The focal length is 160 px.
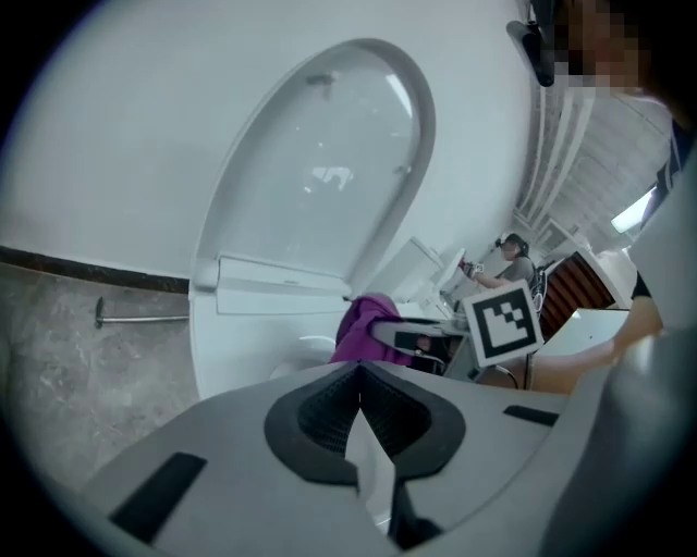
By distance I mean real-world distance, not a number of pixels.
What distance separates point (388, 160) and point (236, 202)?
12.03 inches

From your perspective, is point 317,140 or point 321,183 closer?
point 317,140

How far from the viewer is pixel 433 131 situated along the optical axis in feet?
0.986

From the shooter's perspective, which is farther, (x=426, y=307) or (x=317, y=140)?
(x=426, y=307)

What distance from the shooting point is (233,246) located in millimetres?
241

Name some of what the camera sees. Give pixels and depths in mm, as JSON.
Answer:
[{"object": "cloth", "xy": [365, 325], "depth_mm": 205}]

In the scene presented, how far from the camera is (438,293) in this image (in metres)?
1.598

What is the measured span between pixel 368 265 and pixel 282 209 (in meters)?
0.288

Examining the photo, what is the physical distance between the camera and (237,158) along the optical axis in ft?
0.541

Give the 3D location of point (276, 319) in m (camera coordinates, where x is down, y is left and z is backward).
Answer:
(0.078, 0.150, -0.285)

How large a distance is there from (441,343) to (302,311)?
0.277m

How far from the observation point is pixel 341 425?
79 mm

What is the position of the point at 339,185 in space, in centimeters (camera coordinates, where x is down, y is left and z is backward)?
(-17.8, 3.4, -29.4)

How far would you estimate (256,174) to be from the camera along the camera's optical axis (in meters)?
0.195

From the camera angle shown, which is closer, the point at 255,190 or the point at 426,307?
the point at 255,190

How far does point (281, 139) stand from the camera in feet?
0.594

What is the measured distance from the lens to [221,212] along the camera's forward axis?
194 mm

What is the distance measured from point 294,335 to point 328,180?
11.70 inches
